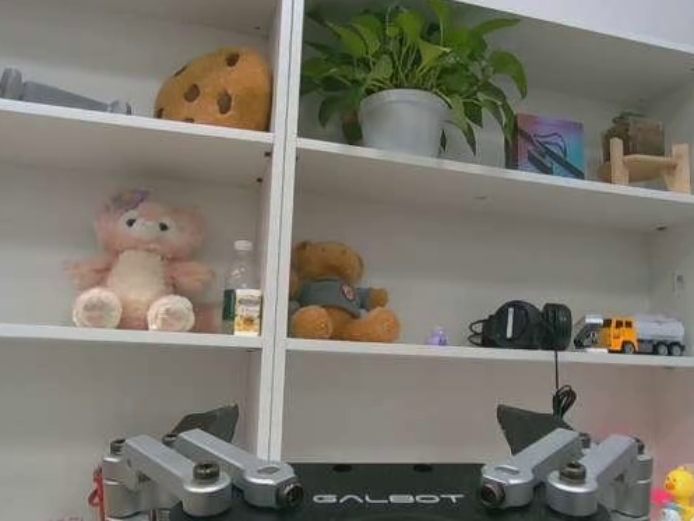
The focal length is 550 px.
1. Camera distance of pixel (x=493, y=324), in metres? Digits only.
1.088
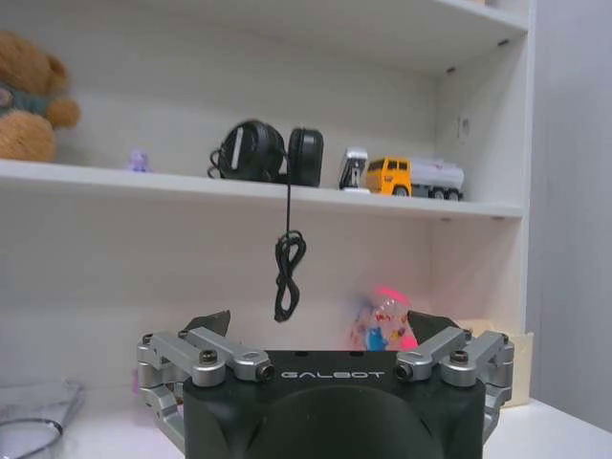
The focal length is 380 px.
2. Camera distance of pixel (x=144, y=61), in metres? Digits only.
0.668
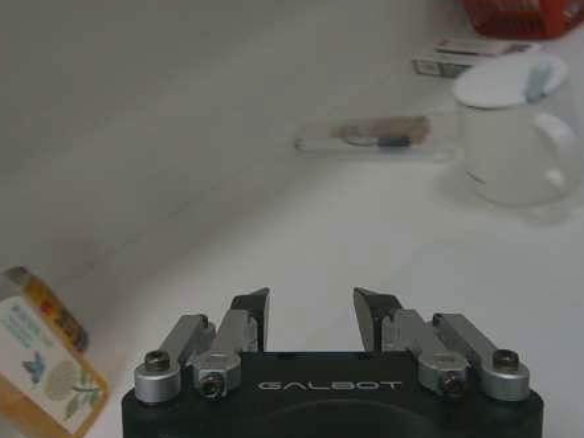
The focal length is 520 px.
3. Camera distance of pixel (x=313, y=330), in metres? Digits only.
0.407
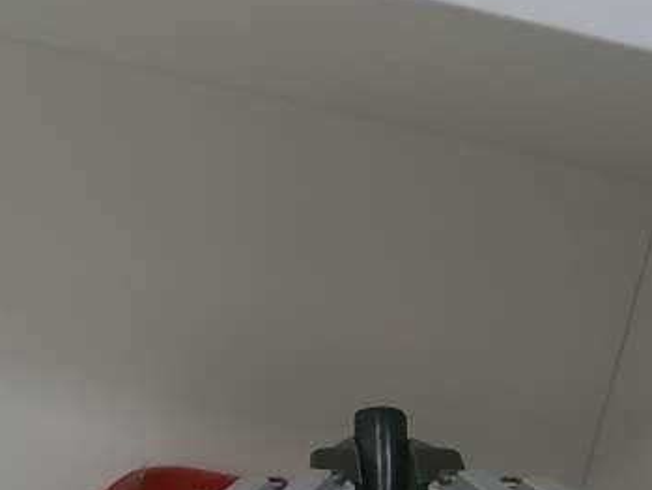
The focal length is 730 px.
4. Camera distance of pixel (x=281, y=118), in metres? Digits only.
0.405
